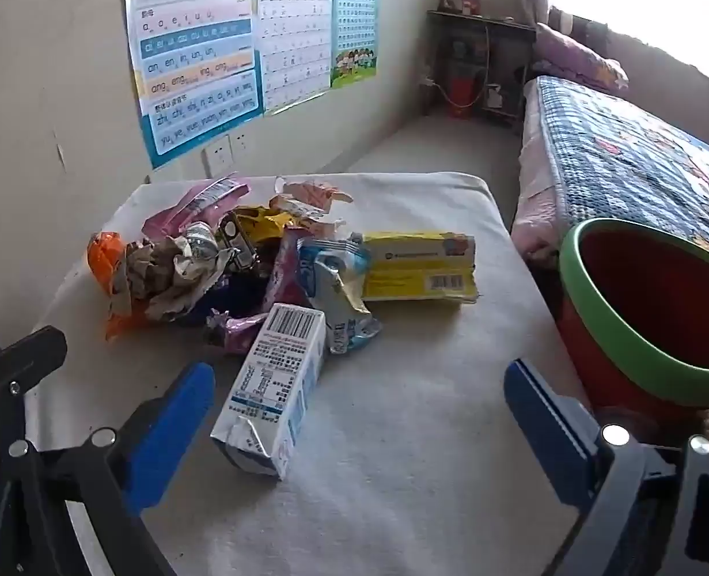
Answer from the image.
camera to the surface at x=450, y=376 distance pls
~26.7 centimeters.
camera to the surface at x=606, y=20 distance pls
~139.6 centimeters.
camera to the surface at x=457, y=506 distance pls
~19.4 centimeters.
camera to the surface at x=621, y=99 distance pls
~133.8 centimeters.
